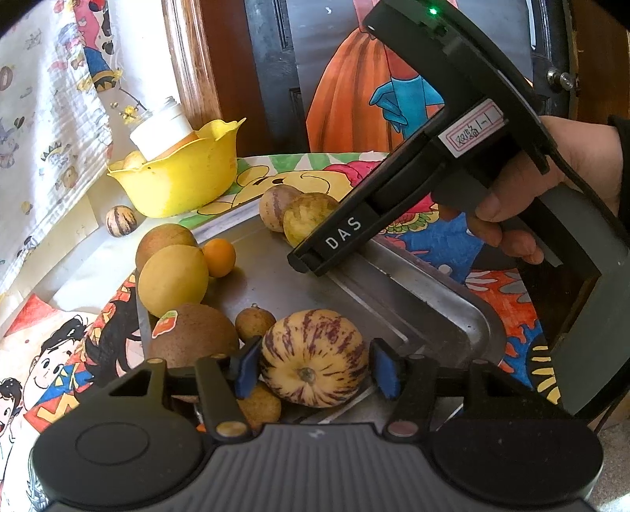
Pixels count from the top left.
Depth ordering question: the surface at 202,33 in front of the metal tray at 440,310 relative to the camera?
no
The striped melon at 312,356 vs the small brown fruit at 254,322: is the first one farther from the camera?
no
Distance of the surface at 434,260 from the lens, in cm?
It's 21.6 cm away.
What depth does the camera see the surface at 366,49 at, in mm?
Somewhere near 512 mm.
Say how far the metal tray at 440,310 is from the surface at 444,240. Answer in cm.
It comes to 7.3 cm.
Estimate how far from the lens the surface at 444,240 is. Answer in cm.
Approximately 22.8 cm.
